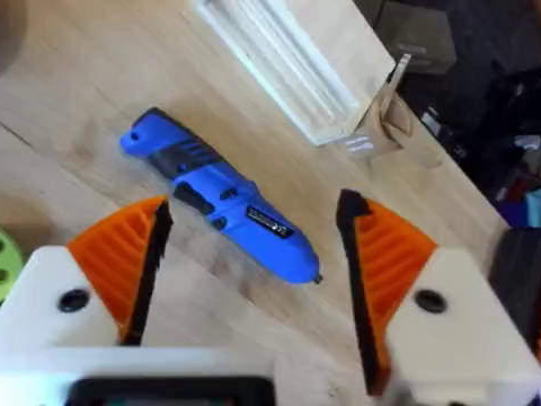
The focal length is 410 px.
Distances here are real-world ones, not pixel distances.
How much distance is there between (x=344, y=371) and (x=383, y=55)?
35.1cm

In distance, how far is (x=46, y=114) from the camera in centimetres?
30.7

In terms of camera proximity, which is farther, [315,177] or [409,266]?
[315,177]

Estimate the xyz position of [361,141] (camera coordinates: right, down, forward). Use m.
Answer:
(0.098, -0.067, 0.456)

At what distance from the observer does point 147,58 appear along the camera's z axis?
1.185ft

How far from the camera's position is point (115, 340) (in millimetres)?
104

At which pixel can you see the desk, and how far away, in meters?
[47,148], 0.305 meters

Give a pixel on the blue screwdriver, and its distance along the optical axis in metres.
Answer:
(218, 211), 0.341 metres

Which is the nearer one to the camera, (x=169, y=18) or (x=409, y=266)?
(x=409, y=266)

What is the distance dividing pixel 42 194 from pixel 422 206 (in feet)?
1.50

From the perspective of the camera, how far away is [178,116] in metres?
0.37

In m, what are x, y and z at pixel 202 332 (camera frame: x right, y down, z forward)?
(-0.060, 0.114, 0.361)

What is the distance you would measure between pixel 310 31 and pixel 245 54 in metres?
0.07

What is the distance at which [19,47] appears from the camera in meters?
0.30

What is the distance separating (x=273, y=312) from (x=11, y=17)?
1.104 ft

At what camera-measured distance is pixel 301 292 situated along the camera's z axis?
430mm

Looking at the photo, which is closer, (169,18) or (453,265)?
(453,265)

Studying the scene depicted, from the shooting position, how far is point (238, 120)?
0.41 meters

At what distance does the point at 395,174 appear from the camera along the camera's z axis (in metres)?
0.54
